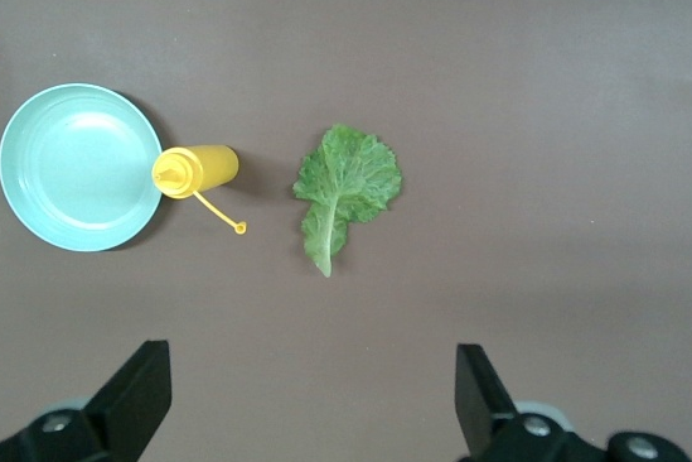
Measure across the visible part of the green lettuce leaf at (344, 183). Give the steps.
Real size ≈ 14.0 cm
Edges: (303, 233), (379, 142)
Size in the image = sqrt((379 - 303)^2 + (233 - 142)^2) = 119 px
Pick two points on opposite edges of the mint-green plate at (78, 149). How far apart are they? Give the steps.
Real size ≈ 19.9 cm
Edges: (80, 83), (80, 250)
Size in the image = 250 - 83 = 167 px
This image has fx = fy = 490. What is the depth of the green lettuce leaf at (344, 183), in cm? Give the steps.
Distance from the camera = focal length * real size / size in the image = 490 * 14.0 / 119 = 57.6 cm
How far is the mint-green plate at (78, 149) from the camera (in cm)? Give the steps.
Distance from the camera = focal length * real size / size in the image = 490 * 19.9 / 167 = 58.4 cm
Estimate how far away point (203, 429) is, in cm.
62.6
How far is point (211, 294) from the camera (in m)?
0.607
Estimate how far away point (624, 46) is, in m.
0.565
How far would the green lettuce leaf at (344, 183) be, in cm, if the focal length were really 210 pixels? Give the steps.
Distance from the camera = focal length * real size / size in the image = 210 * 14.0 / 119 = 24.7 cm
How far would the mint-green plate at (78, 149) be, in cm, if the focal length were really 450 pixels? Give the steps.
Distance from the camera = focal length * real size / size in the image = 450 * 19.9 / 167 = 53.6 cm
